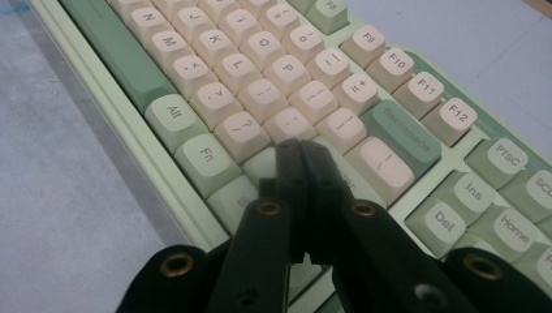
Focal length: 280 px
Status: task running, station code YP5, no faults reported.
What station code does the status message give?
The station code is YP5.

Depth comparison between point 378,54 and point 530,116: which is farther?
Point 530,116

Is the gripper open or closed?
Closed, with its fingertips together.

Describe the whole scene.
A keyboard with cream and green keys lies at an angle on a pale bluish-grey surface. A black gripper with brass-coloured rings at its joints reaches in from the bottom of the view, in front of the keys.

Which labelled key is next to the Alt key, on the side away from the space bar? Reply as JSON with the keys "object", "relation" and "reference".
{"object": "Fn key", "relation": "next to", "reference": "Alt key"}

